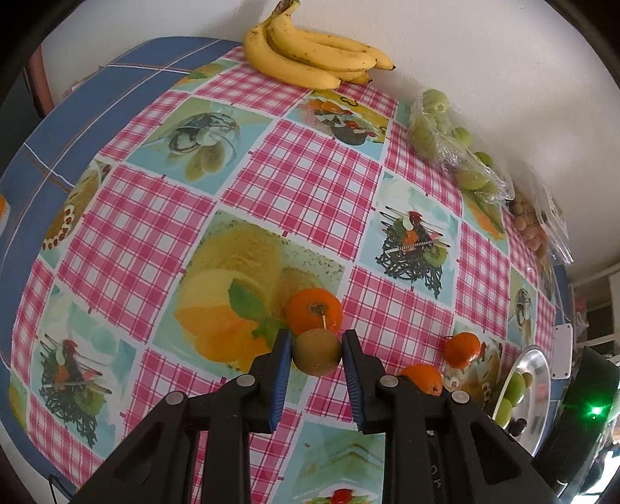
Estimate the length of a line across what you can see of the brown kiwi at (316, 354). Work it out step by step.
True span ≈ 2.4 cm
Edge pixels: (316, 328), (316, 377)
Apparent span = 377 − 328 = 49 px
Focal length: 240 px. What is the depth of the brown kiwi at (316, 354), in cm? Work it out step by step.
Depth = focal length × true span / apparent span = 240 × 2.4 / 49 = 11.8 cm
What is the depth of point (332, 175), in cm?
21.1
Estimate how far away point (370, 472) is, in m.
0.14
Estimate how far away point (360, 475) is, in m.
0.14
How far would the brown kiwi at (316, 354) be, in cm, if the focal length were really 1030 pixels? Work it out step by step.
Depth = focal length × true span / apparent span = 1030 × 2.4 / 49 = 50.4 cm
